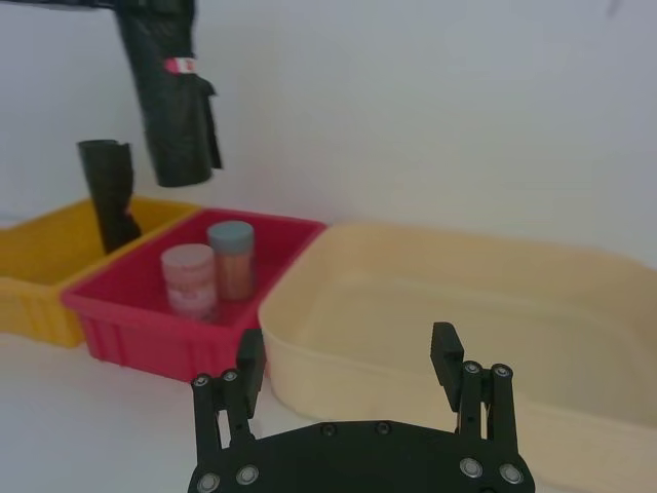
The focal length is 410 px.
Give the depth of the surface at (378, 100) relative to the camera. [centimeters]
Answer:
approximately 42.3 cm
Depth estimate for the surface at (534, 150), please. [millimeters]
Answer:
approximately 396 mm
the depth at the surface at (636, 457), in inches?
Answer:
approximately 9.0 in
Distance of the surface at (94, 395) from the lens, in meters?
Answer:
approximately 0.336 m
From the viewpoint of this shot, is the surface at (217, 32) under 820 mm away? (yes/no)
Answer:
yes
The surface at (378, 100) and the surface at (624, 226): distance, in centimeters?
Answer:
approximately 27.9 cm
